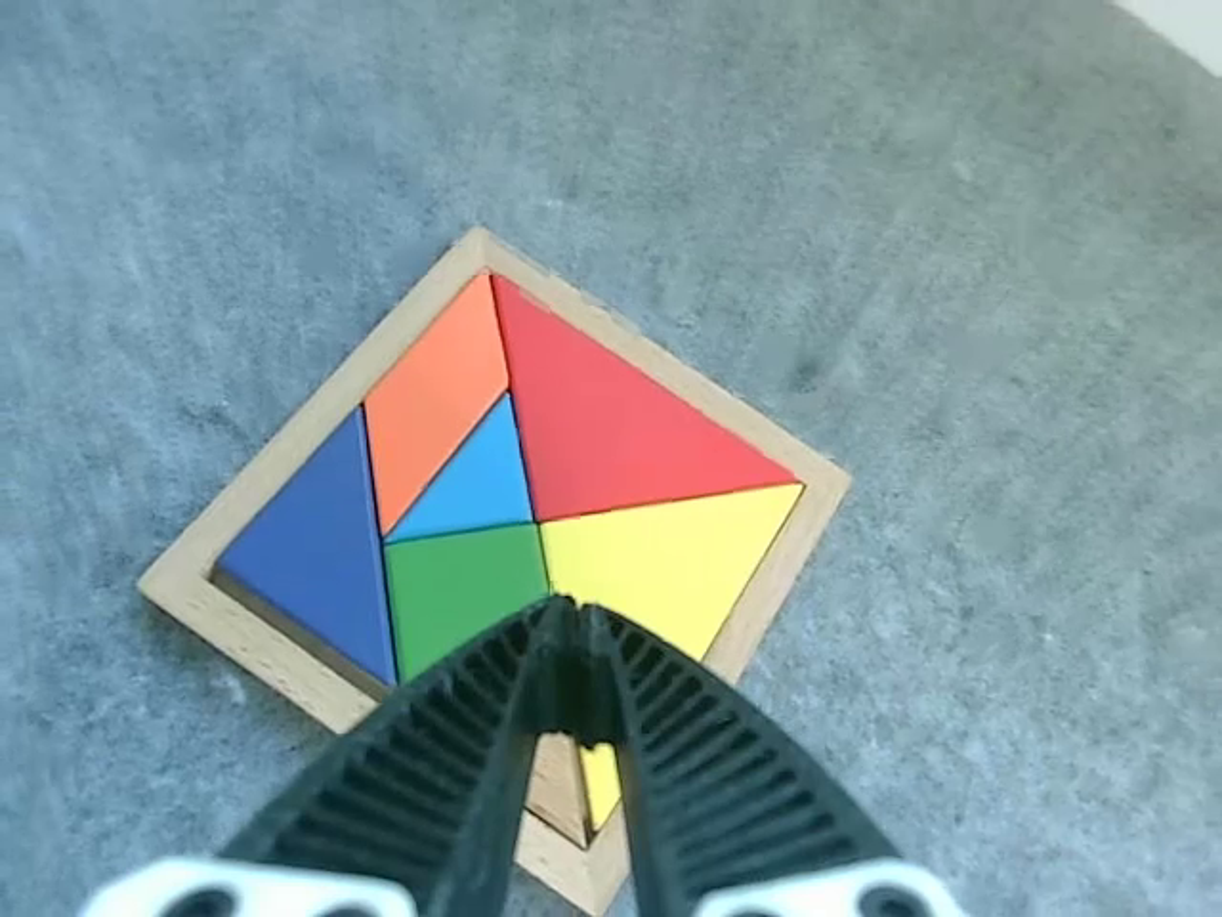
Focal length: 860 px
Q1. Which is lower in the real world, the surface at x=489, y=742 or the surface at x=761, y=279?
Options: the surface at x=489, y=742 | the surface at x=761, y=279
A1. the surface at x=761, y=279

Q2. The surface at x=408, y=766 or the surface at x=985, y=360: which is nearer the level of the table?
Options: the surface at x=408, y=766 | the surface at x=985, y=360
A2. the surface at x=985, y=360

